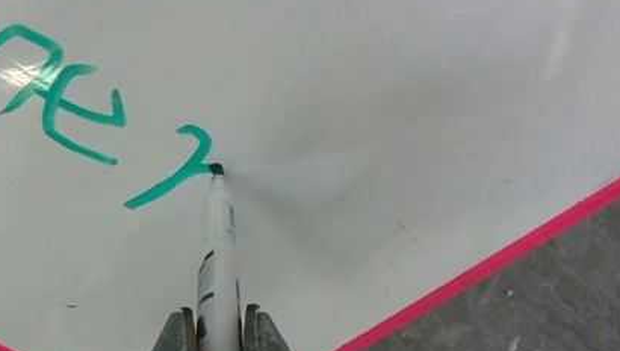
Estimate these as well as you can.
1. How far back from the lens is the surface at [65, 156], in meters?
about 0.178 meters
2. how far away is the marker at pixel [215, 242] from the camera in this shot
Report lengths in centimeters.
about 15.3 centimeters
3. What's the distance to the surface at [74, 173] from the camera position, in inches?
about 7.1 inches
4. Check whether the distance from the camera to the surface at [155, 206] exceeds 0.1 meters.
yes
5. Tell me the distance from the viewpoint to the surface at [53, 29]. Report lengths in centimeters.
about 15.6 centimeters
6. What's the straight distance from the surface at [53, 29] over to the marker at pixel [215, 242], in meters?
about 0.065 meters
